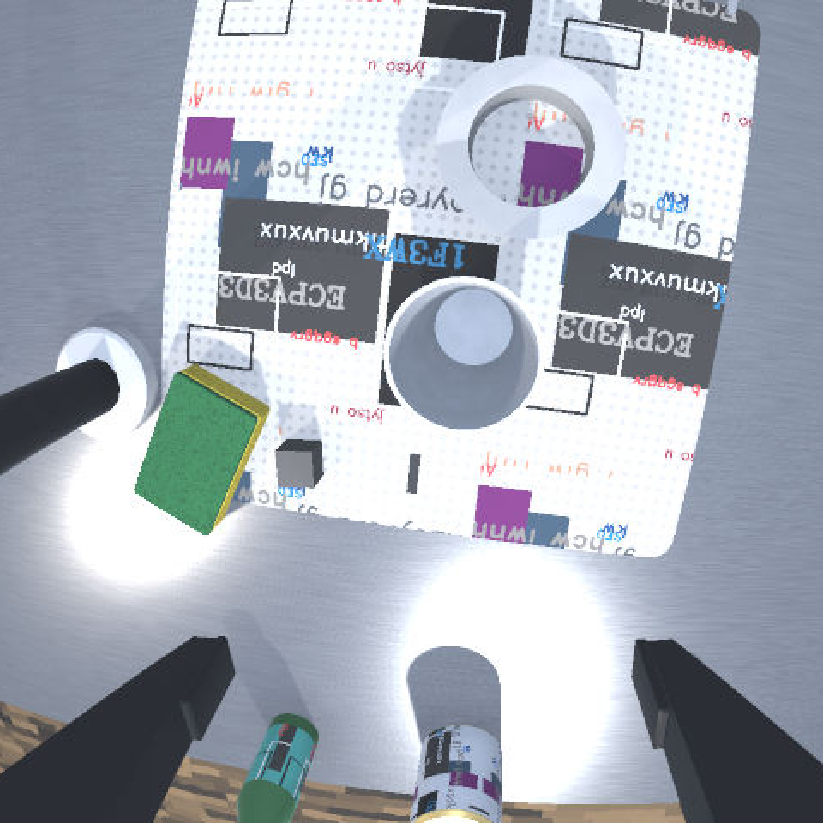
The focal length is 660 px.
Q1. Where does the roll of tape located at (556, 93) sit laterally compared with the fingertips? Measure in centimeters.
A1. Right by 5.2 centimeters.

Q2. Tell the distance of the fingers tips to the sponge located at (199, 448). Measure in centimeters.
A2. 40.3 centimeters.

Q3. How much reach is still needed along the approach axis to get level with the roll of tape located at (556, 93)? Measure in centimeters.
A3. 32.8 centimeters.

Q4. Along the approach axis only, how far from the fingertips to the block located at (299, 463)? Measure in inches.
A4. 13.6 inches.

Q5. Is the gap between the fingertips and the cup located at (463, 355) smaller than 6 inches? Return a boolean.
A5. False

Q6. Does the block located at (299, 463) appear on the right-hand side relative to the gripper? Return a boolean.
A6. False

